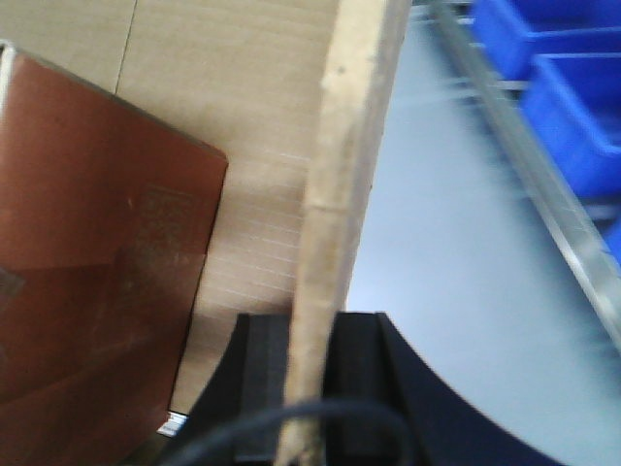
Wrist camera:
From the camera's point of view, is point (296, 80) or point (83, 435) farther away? point (296, 80)
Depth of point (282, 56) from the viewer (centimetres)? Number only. 27.9
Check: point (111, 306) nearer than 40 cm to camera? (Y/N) Y
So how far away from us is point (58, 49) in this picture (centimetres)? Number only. 29.5
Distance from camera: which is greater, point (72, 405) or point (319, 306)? point (72, 405)
